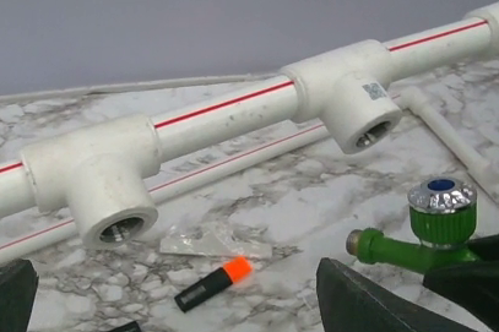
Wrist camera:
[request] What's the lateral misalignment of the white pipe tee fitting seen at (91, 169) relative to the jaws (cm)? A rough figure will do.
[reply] Maybe 4 cm left.
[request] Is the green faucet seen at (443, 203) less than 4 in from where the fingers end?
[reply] No
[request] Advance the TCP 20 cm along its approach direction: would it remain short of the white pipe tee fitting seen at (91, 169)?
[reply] No
